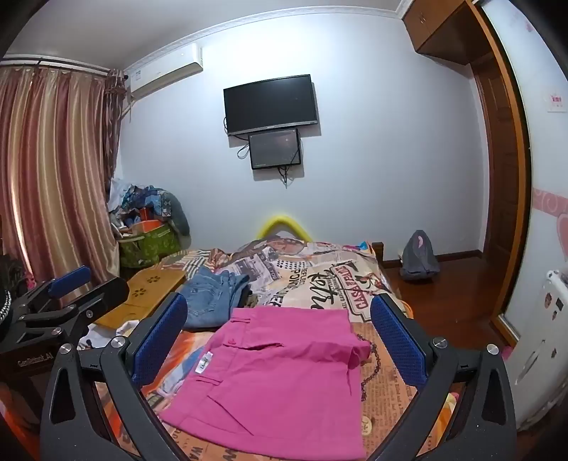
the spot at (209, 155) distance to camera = 1.772 meters.
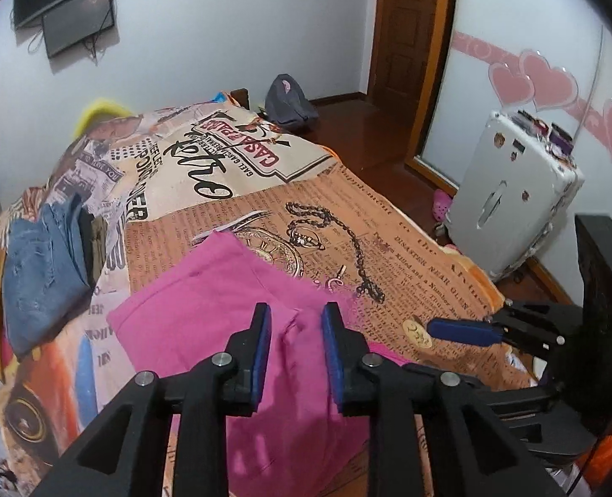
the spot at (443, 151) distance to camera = 1.149 meters.
